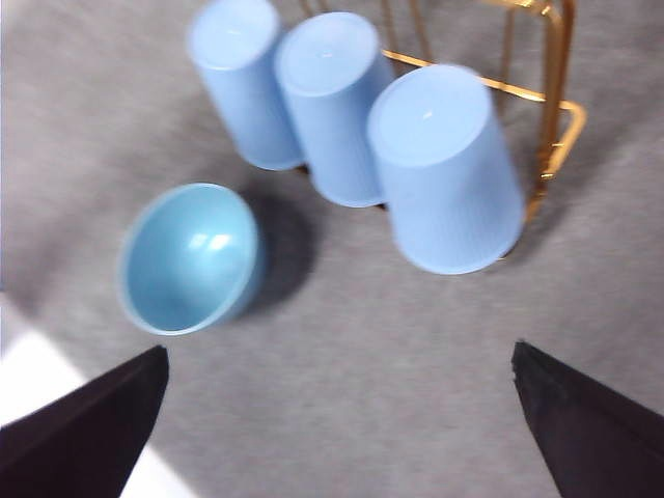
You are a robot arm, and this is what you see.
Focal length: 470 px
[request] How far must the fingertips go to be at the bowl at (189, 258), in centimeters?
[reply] ~31.5 centimeters
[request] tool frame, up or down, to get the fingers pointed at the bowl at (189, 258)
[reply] down
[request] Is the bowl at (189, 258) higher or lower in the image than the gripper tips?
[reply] higher
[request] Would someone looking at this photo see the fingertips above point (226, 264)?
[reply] no
